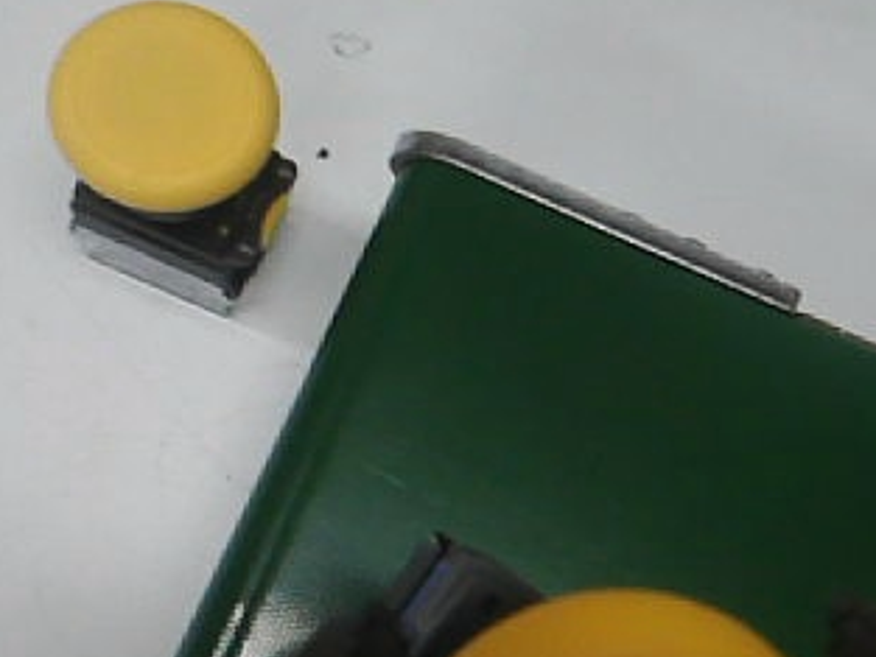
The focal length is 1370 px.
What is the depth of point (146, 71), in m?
0.24
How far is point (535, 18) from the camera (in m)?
0.34
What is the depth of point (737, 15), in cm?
35.7
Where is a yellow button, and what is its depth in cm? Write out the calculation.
Pixel: (163, 96)
Opposite edges: (66, 155), (261, 58)
Span in pixels = sqrt((261 - 66)^2 + (155 - 58)^2) = 218 px
Real span: about 3.7 cm
Distance = focal length * real span / span in pixels = 1370 * 3.7 / 218 = 23.3 cm
